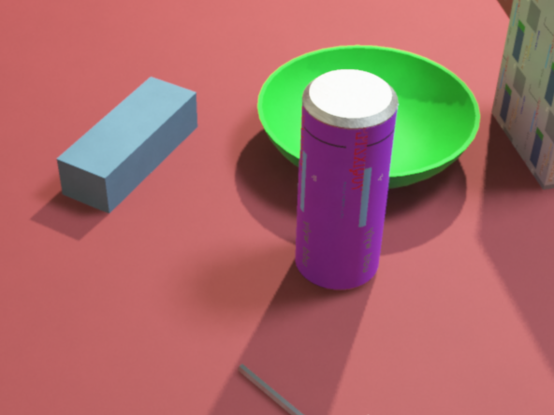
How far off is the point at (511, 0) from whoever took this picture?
243.4 cm.
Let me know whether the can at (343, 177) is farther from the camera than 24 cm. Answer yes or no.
Yes.
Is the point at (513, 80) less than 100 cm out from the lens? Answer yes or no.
Yes.
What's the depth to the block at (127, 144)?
67.3 cm.
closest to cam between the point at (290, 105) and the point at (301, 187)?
The point at (301, 187).
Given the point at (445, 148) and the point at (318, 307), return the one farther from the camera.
The point at (445, 148).
